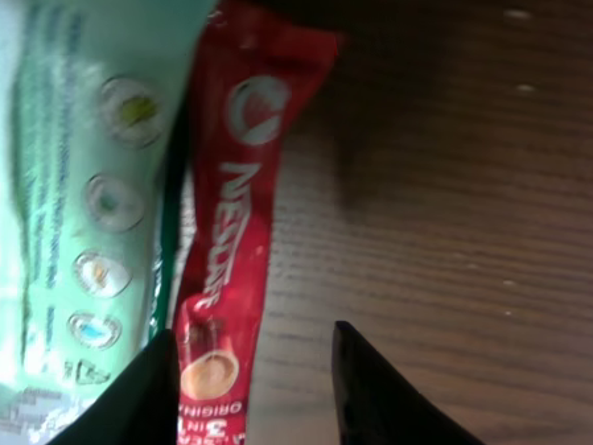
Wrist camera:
In the camera view, does sliding the pale green wipes packet near (x=115, y=23) toward the red packet near (x=266, y=58) mean moving it left or right?
Answer:
right
To close the gap between the pale green wipes packet near (x=115, y=23) and the red packet near (x=266, y=58) by moving only the pale green wipes packet near (x=115, y=23), which way should the arm slide it in the image, right or left?
Answer:
right
